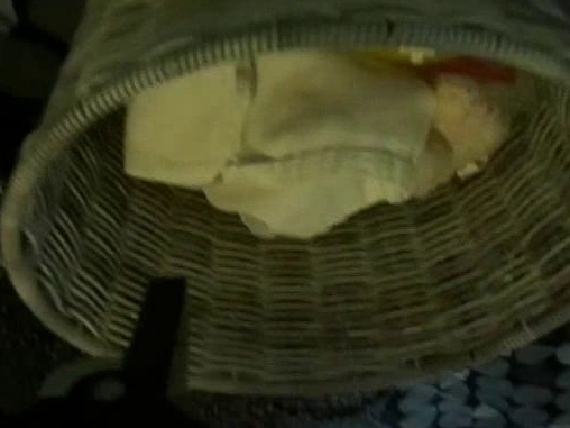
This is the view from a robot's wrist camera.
Say how far the surface at 551,424 is from the surface at 47,342. I need it in cm.
64.3 centimetres.
Quick one: how much further out is the surface at 548,417 than the surface at 371,178 (cm)?
63.4 centimetres.
What depth would a depth sensor at the camera report for the surface at 551,424 (cm)?
103.0 centimetres.
